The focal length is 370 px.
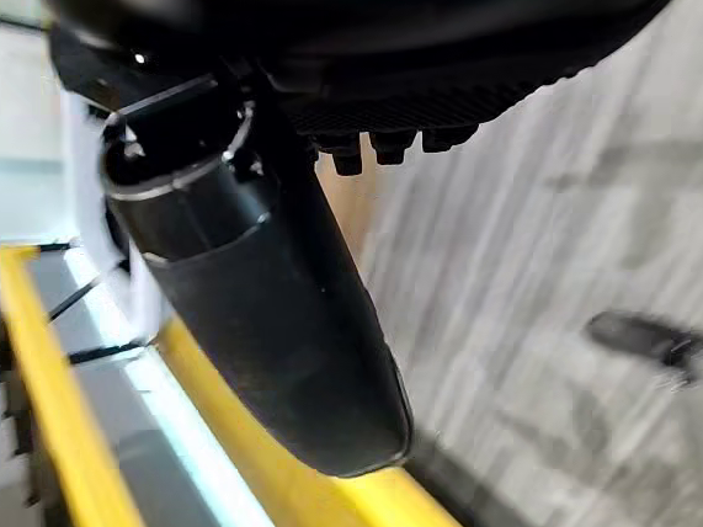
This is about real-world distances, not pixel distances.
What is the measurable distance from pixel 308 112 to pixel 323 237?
0.024 meters

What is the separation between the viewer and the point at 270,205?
6.5 centimetres

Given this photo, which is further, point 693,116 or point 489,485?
point 489,485

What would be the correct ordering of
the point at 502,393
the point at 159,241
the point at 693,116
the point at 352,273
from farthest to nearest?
the point at 502,393
the point at 693,116
the point at 352,273
the point at 159,241

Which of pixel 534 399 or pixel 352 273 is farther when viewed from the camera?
pixel 534 399

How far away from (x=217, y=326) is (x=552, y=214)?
2.171 feet

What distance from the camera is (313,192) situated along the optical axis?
0.244 ft

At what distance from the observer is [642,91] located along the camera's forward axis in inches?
20.84

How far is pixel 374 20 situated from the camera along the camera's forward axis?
0.156ft

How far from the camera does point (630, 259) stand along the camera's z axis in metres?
0.555

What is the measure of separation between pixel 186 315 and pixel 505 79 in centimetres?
6.9

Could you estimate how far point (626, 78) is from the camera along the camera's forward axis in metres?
0.541

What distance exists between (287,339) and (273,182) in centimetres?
3.3

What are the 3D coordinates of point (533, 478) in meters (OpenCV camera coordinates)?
(0.325, 0.384, 0.660)

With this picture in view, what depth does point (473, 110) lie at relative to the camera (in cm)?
6.6

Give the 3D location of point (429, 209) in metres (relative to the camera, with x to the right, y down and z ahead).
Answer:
(0.161, -0.112, 0.771)

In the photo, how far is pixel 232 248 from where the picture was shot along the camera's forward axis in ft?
0.210

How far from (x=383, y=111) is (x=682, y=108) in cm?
65.2

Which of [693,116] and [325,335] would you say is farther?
[693,116]

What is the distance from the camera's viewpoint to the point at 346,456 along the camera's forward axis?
0.104 meters

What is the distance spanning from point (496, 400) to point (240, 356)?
72.5cm

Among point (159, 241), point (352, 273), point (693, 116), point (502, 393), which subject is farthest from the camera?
point (502, 393)

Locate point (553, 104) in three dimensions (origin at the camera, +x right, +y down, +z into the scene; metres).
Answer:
(0.329, -0.261, 0.605)
